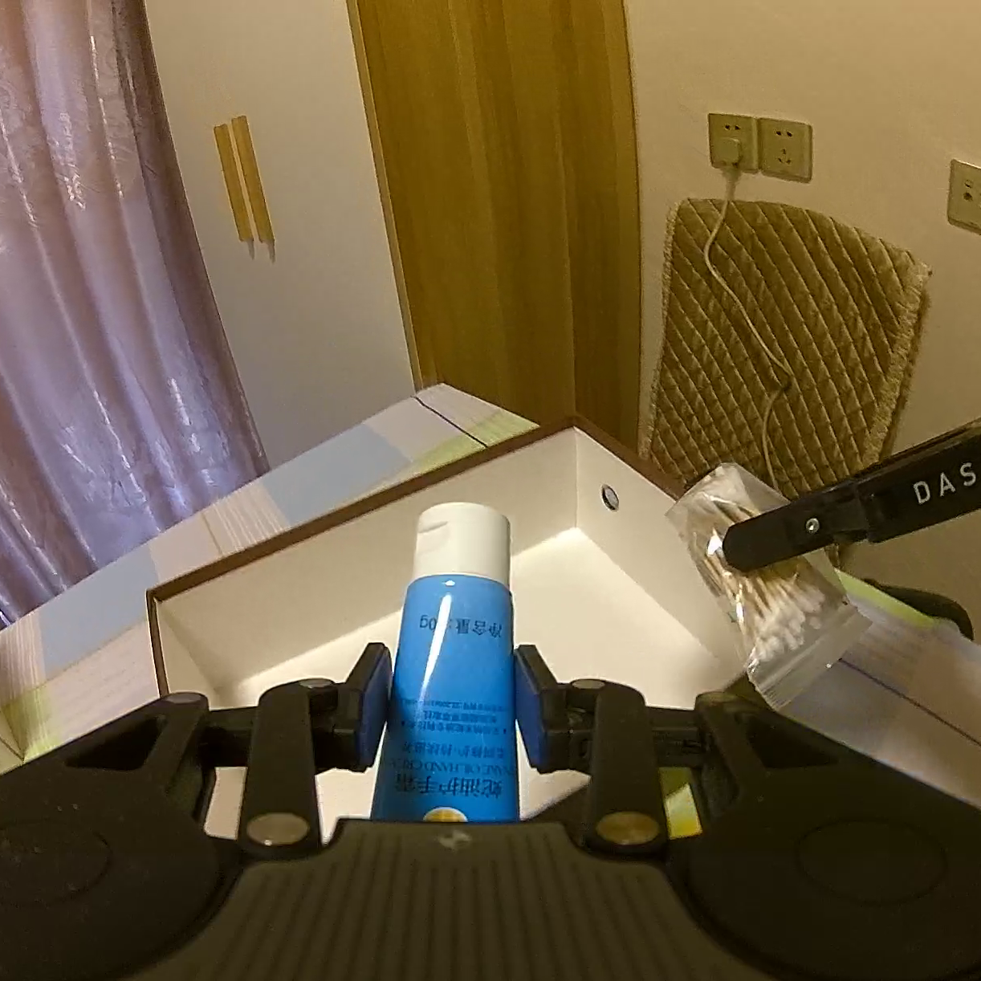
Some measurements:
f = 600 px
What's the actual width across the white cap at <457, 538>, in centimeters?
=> 2.5
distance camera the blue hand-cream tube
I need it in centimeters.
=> 11.8
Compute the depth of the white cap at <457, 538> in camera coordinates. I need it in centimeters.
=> 15.4
